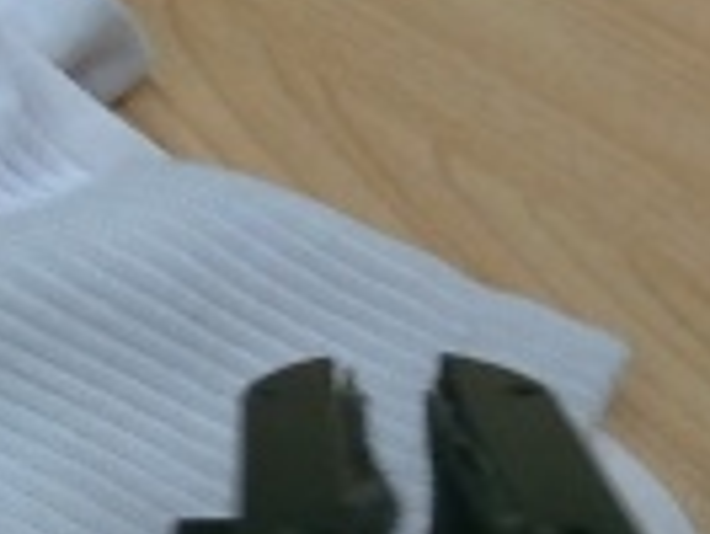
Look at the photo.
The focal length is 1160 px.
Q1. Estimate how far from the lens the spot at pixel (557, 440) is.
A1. 9 centimetres

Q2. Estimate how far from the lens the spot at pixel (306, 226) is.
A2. 16 centimetres

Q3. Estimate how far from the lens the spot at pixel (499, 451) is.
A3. 9 centimetres

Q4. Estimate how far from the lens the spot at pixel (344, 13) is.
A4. 20 centimetres

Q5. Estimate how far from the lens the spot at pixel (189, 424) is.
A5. 15 centimetres

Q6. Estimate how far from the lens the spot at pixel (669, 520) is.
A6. 15 centimetres

